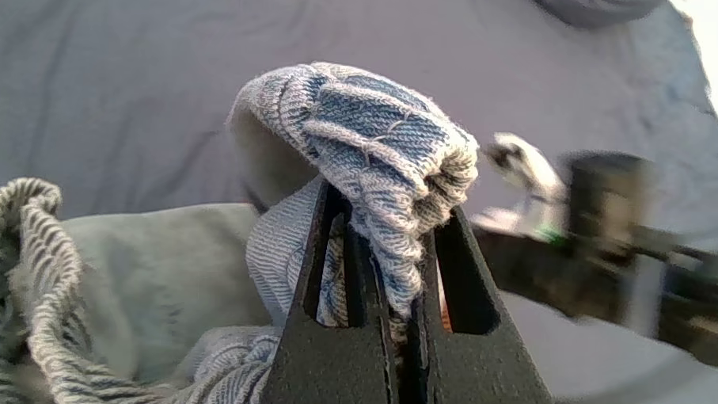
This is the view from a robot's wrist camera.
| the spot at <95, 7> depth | 19.1 inches |
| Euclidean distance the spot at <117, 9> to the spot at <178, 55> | 2.8 inches |
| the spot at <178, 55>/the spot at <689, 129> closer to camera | The spot at <178, 55> |
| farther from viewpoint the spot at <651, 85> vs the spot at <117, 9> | The spot at <651, 85> |
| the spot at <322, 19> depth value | 25.2 inches |
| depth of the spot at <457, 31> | 31.2 inches |
